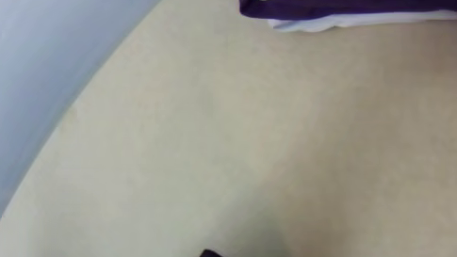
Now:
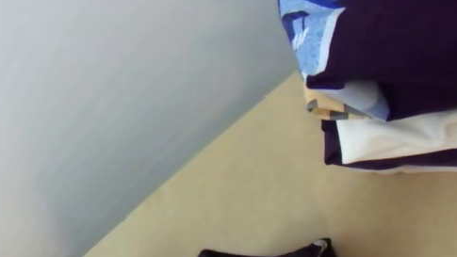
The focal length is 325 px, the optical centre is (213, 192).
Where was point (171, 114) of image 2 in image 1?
[80, 31]
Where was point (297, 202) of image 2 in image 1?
[219, 81]
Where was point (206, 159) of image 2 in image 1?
[117, 62]
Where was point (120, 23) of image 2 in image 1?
out of view
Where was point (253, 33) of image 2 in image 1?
out of view
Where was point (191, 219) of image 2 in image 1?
[107, 129]
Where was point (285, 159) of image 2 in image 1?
[200, 40]
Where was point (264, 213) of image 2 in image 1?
[183, 101]
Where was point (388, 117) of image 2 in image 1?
out of view
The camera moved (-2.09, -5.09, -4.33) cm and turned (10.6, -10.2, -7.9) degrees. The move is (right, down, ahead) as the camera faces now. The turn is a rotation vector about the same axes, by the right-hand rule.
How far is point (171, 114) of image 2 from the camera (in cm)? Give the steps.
Match in image 1: (80, 31)
Lens distortion: too large to triangulate
Depth ≈ 52.9 cm
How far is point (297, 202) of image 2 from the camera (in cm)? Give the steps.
Match in image 1: (219, 81)
Lens distortion: too large to triangulate
Depth ≈ 31.7 cm
